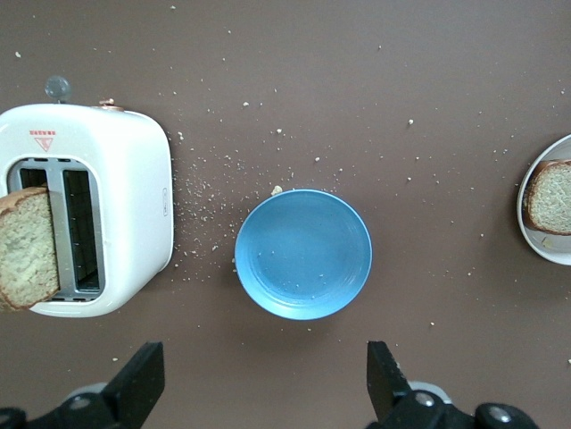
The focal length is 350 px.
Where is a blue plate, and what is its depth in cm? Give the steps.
Pixel: (304, 252)
Endpoints: (235, 254), (371, 254)
Size in pixels = 371 − 235 = 136 px
Real size ≈ 19.7 cm
Depth = focal length × real size ÷ size in pixels = 350 × 19.7 ÷ 136 = 50.7 cm
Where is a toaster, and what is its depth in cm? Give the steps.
Pixel: (102, 158)
Endpoints: (82, 107), (91, 316)
Size in pixels = √((91 − 82)² + (316 − 107)²) = 209 px
Real size ≈ 21.4 cm
Depth = focal length × real size ÷ size in pixels = 350 × 21.4 ÷ 209 = 35.8 cm
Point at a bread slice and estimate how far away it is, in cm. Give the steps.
Pixel: (28, 264)
Endpoints: (29, 188), (29, 307)
Size in pixels = 307 − 188 = 119 px
Real size ≈ 11.3 cm
Depth = focal length × real size ÷ size in pixels = 350 × 11.3 ÷ 119 = 33.2 cm
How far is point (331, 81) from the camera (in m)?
0.470
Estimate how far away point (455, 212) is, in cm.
51.3
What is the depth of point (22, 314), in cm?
53.8
